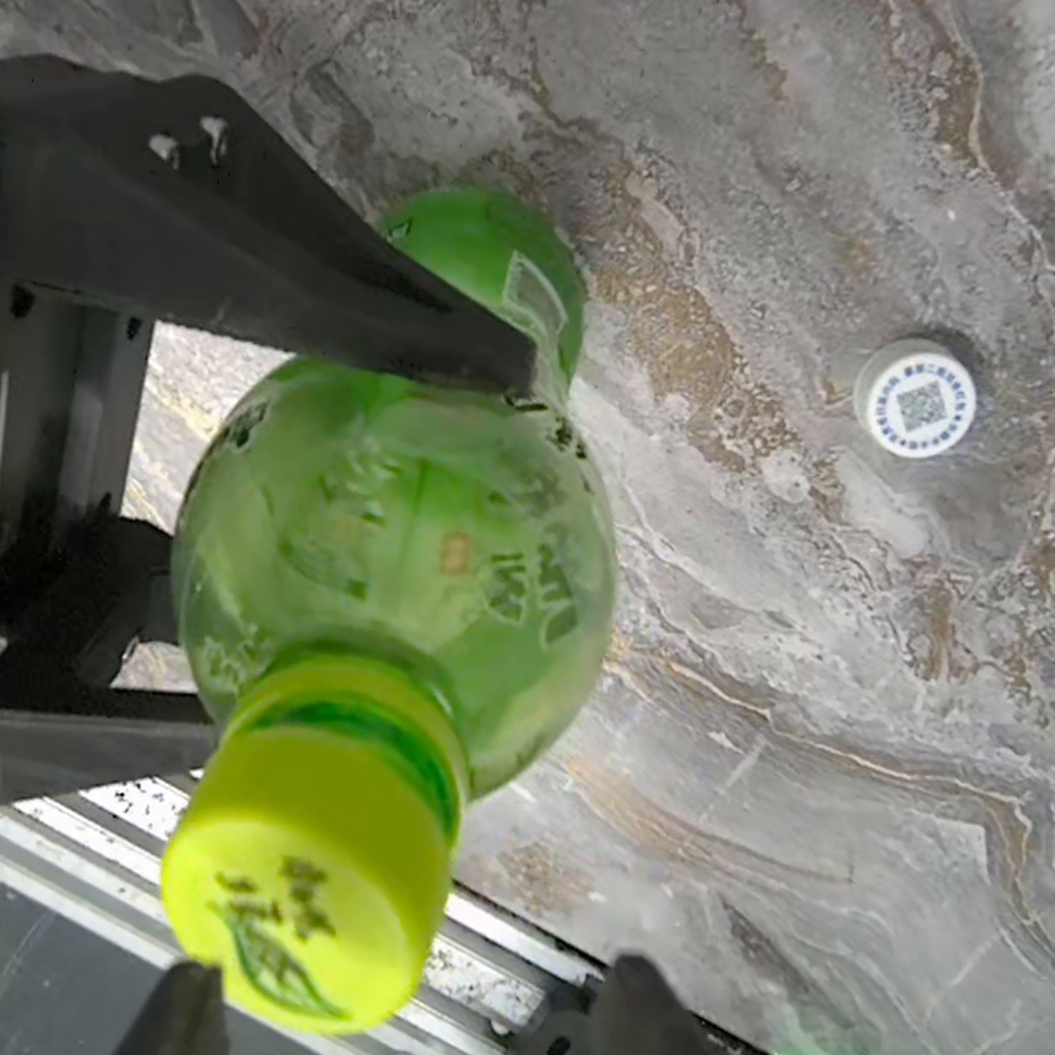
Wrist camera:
Width-wise, the whitish cap located at column 917, row 400 comes in at 0.033 m.
In the real scene, the whitish cap located at column 917, row 400 and the yellow-green cap located at column 302, row 887 are separated by 0.255 m, point to point.
Depth-wise, of the whitish cap located at column 917, row 400 and the yellow-green cap located at column 302, row 887, the nearer is the yellow-green cap.
